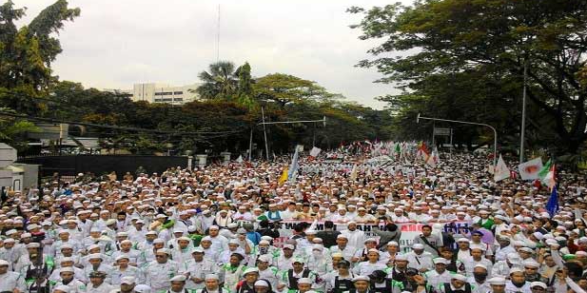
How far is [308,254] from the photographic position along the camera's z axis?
8.73m

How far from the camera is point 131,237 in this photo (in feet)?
34.3

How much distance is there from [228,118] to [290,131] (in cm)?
1130

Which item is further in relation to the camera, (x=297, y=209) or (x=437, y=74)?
(x=437, y=74)

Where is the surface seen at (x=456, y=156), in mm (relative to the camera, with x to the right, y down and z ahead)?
(13692, 841, 47712)

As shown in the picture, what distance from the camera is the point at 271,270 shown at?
7.94 metres

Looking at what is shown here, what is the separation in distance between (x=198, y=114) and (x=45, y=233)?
34943 millimetres

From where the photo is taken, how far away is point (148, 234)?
31.5 feet

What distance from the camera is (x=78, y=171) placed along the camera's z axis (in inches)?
1137

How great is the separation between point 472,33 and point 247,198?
12.1 m

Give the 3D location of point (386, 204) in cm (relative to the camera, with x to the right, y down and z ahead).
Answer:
(237, 146, 1441)

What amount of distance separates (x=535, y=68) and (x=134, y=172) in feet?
69.0

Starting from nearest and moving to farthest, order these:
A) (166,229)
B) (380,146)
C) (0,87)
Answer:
(166,229), (0,87), (380,146)

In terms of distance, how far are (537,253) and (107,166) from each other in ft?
84.9

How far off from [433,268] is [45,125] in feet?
89.2

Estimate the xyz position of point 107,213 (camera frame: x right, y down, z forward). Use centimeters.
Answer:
(-383, 138, 1175)

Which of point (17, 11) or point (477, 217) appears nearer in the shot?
point (477, 217)

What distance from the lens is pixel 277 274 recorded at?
313 inches

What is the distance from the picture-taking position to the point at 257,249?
360 inches

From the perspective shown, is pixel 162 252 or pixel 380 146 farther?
pixel 380 146

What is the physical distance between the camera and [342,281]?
7.53 metres

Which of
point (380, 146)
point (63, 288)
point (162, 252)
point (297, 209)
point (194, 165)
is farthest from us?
point (380, 146)

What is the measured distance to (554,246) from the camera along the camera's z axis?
27.2 ft
